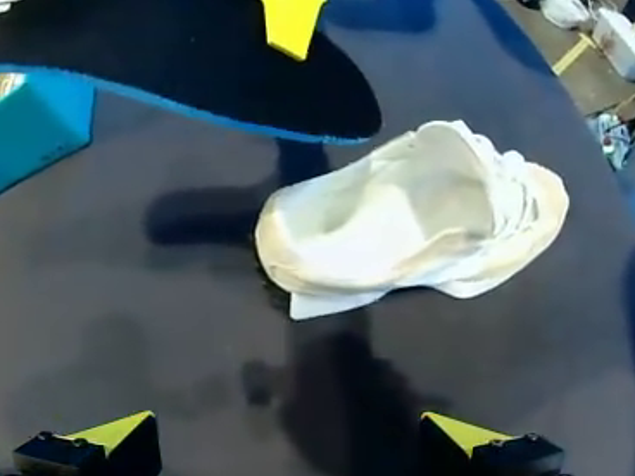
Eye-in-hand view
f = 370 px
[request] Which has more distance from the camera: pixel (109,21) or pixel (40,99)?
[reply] Between pixel (40,99) and pixel (109,21), the object deeper in the scene is pixel (40,99).
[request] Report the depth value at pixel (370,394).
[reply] From the lens, pixel (370,394) is about 11.3 in away.
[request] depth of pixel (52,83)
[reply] Looking through the camera, pixel (52,83) is about 12.4 in away.
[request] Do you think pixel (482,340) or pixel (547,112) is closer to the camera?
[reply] Between pixel (482,340) and pixel (547,112), the one closer to the camera is pixel (482,340).
